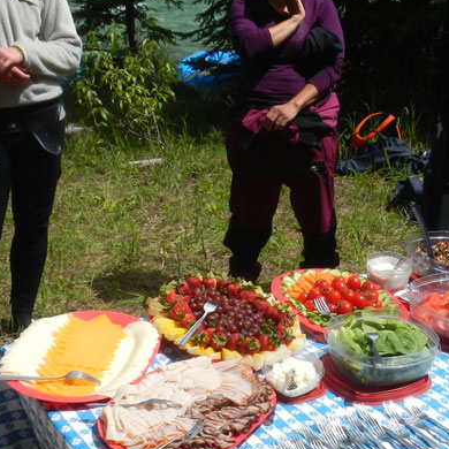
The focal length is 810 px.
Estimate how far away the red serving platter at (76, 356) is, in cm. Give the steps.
Endpoints: (2, 356), (155, 355)
True size ≈ 38.6 cm
Size in the image = √((155 - 2)² + (356 - 355)²) = 153 px
Distance = focal length × true size / size in the image = 810 × 38.6 / 153 = 204.4 cm
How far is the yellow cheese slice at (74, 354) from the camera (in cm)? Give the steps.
Endpoints: (102, 314), (62, 395)
True size ≈ 25.0 cm
Size in the image = √((102 - 62)² + (395 - 314)²) = 90 px
Distance = focal length × true size / size in the image = 810 × 25.0 / 90 = 225.0 cm
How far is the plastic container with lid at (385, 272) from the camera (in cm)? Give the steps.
Endpoints: (366, 272), (411, 272)
True size ≈ 15.6 cm
Size in the image = 411 - 366 = 45 px
Distance = focal length × true size / size in the image = 810 × 15.6 / 45 = 280.8 cm
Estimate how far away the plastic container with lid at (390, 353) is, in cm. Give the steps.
Endpoints: (327, 348), (440, 348)
True size ≈ 29.4 cm
Size in the image = 440 - 327 = 113 px
Distance = focal length × true size / size in the image = 810 × 29.4 / 113 = 210.7 cm
